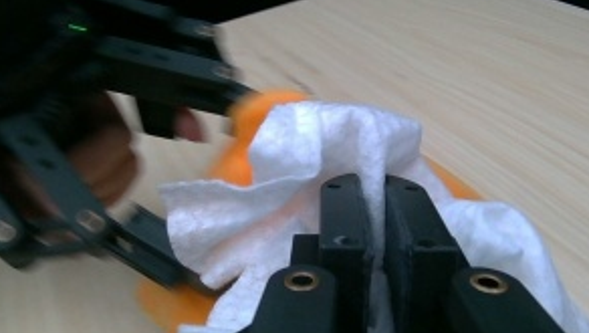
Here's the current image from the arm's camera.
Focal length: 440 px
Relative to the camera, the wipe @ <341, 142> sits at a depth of 0.114 m.
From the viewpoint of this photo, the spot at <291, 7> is 0.544 m away.
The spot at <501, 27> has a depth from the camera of 0.451 m.
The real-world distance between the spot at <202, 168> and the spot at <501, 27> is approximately 0.346 m.
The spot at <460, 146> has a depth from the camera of 0.310 m.
